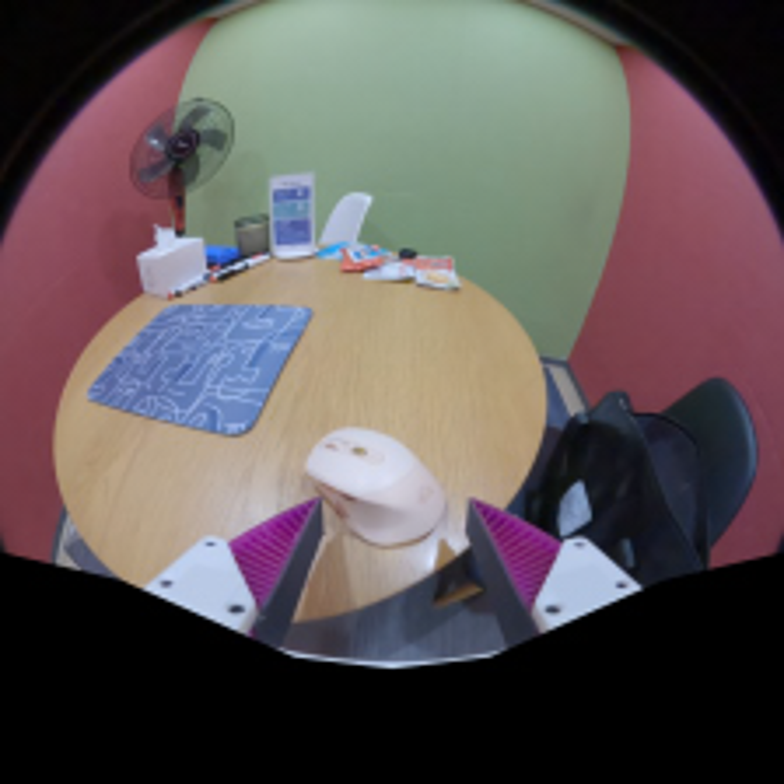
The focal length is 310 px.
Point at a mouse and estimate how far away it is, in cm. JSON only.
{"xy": [372, 481], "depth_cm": 19.8}
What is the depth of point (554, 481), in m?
0.485
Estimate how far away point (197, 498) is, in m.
0.203
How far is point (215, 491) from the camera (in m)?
0.212
